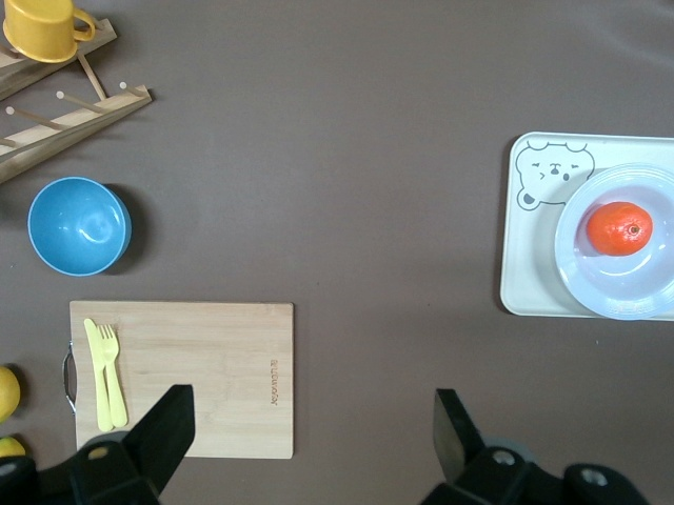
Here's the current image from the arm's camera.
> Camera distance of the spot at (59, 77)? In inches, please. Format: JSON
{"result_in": 23.0}
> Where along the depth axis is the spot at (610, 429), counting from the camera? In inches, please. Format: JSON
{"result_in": 24.4}
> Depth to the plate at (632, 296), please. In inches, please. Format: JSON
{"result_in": 23.7}
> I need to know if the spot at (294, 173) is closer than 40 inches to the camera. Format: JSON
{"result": true}
